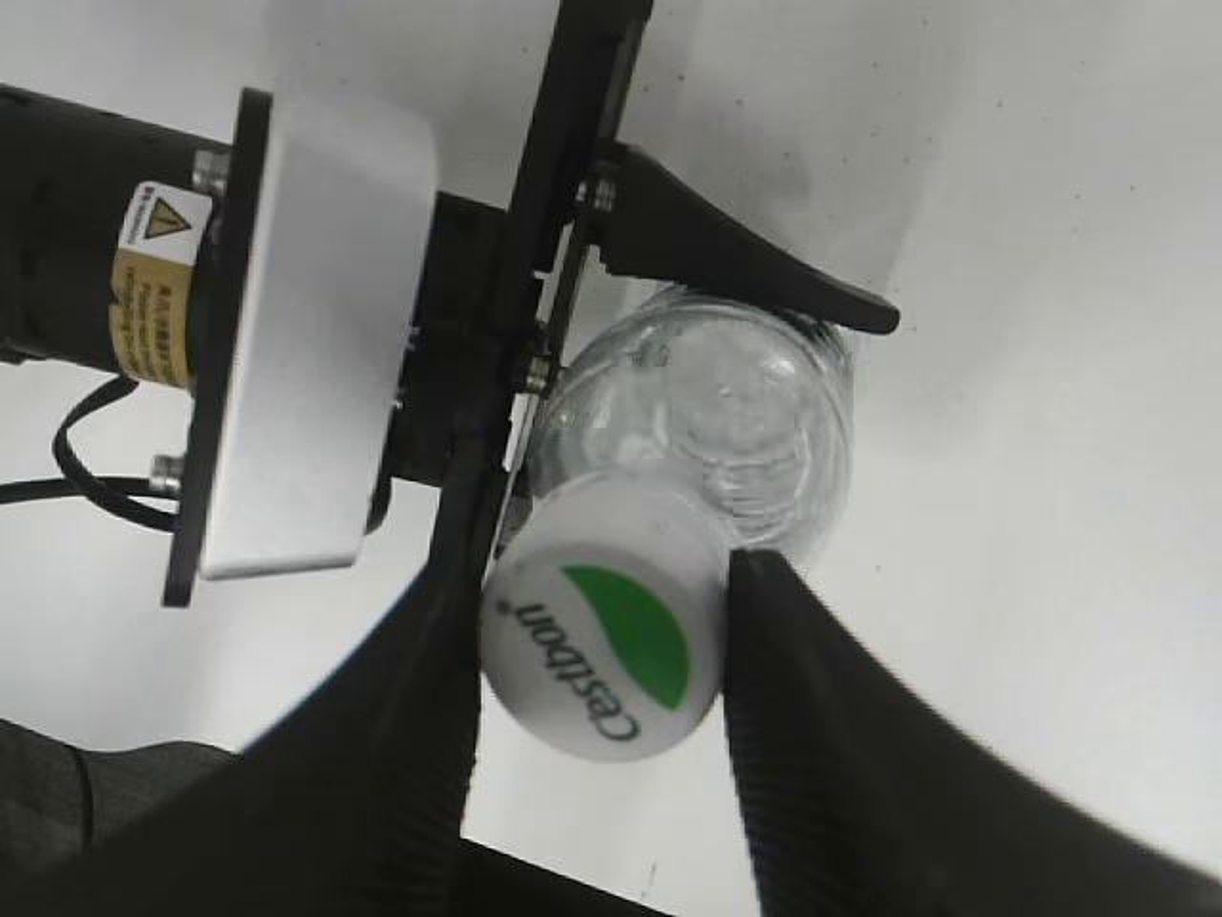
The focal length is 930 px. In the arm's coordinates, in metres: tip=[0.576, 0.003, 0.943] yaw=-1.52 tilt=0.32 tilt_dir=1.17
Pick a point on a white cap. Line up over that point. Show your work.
White cap: pixel (602, 648)
Going straight down, the gripper lands at: (607, 620)
Gap right in the image ≈ 0.001 m
Gap up in the image ≈ 0.000 m
Image right, in the arm's axes = (cos(yaw), sin(yaw)) = (cos(-1.52), sin(-1.52)) = (0.051, -0.999)
Image up, in the arm's axes = (-sin(yaw), cos(yaw)) = (0.999, 0.051)
Move = gap right * image right + gap up * image up = 0.001 * (0.051, -0.999) + 0.000 * (0.999, 0.051) = (0.000, -0.001) m
New position = tip + move = (0.576, 0.003) + (0.000, -0.001) = (0.576, 0.002) m
Distance to move = sqrt(0.000^2 + (-0.001)^2) = 0.001 m
Lined up before moving (within 0.02 m)? 0.001 < 0.02, so yes
